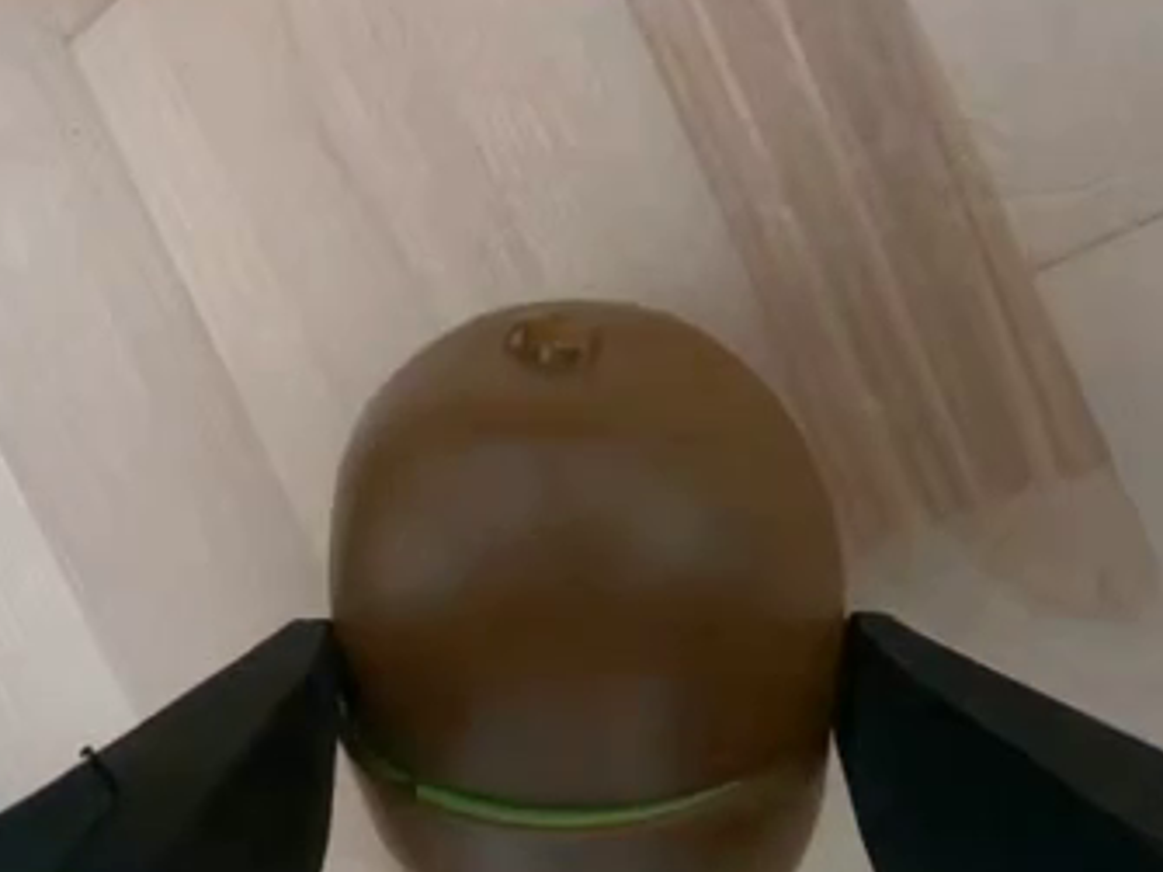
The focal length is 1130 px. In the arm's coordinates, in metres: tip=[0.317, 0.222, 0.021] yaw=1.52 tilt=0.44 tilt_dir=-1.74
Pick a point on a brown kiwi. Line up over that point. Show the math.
Brown kiwi: at (584, 640)
Spot straight below the gripper: (586, 663)
Error right in the image ≈ 0.004 m
Error up in the image ≈ 0.008 m
Image right, in the arm's axes = (cos(yaw), sin(yaw)) = (cos(1.52), sin(1.52)) = (0.051, 0.999)
Image up, in the arm's axes = (-sin(yaw), cos(yaw)) = (-0.999, 0.051)
Move = error right × image right + error up × image up = 0.004 × (0.051, 0.999) + 0.008 × (-0.999, 0.051) = (-0.008, 0.004) m
Goal = tip + move = (0.317, 0.222) + (-0.008, 0.004) = (0.309, 0.226) m
Length of the move = √((-0.008)² + 0.004²) = 0.009 m
Lined up to begin with (within 0.02 m)? 0.009 < 0.02, so yes
